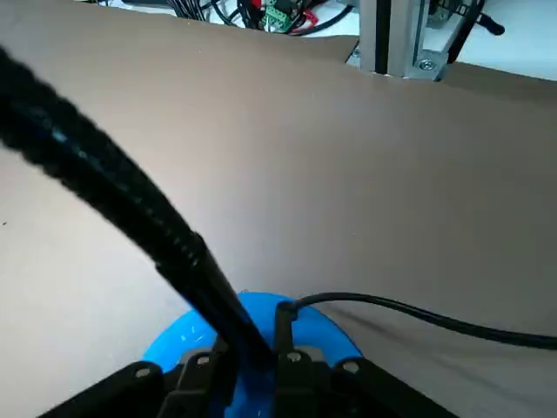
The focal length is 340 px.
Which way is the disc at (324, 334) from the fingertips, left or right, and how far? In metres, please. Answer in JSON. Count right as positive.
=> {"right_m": 0.031}
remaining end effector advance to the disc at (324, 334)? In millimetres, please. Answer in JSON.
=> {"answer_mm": 14}
